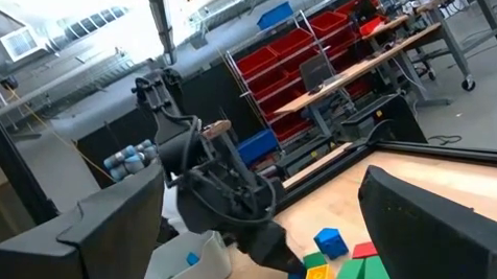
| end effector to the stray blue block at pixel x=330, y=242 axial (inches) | 12.1 |
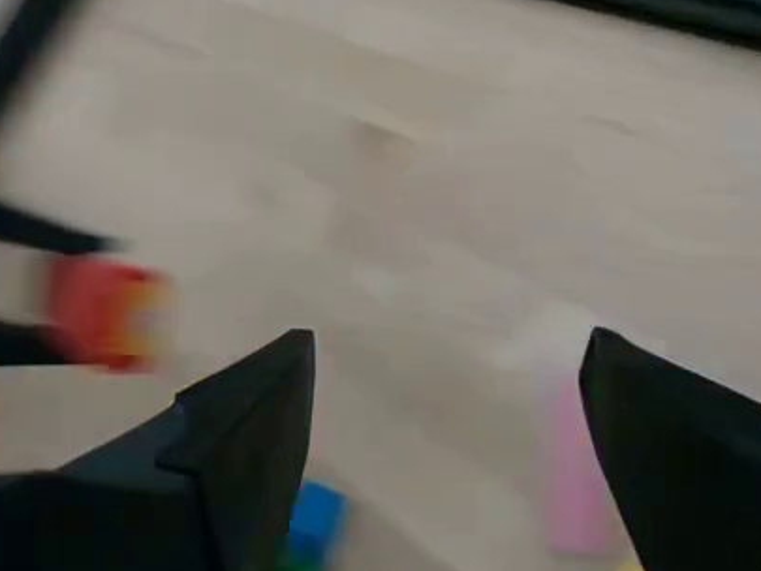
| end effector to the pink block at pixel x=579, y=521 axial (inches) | 4.6 |
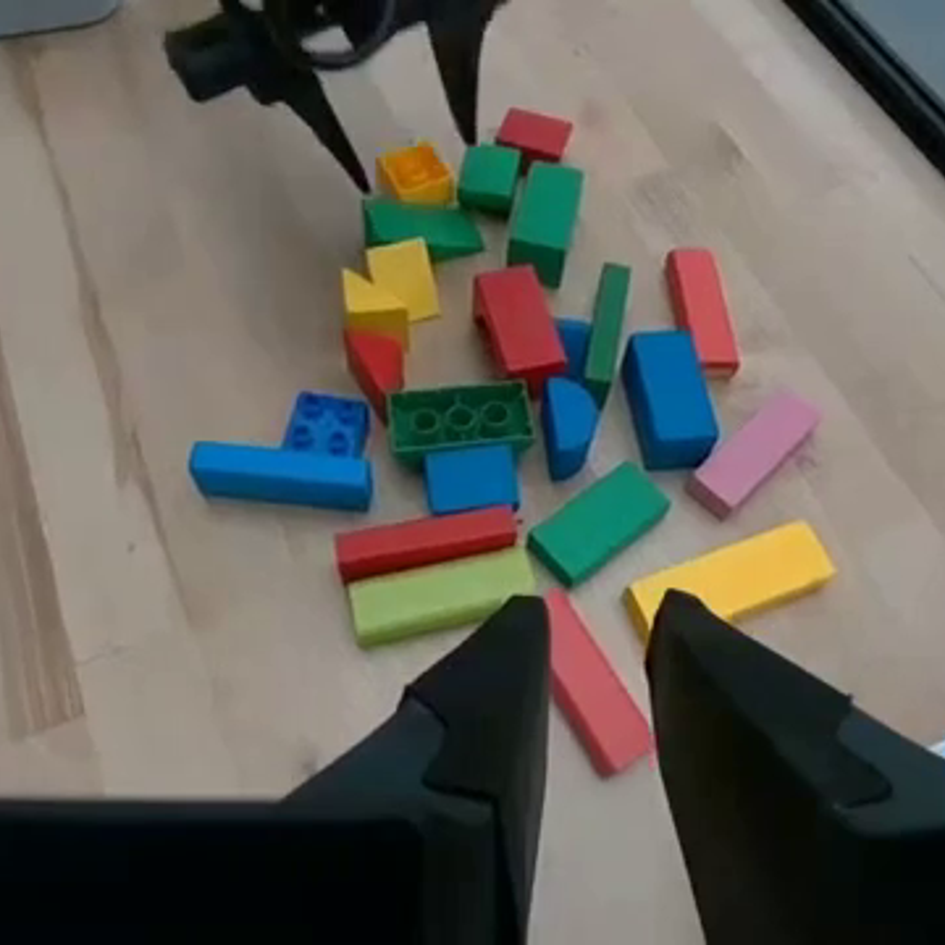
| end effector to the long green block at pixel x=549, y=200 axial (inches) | 14.6 |
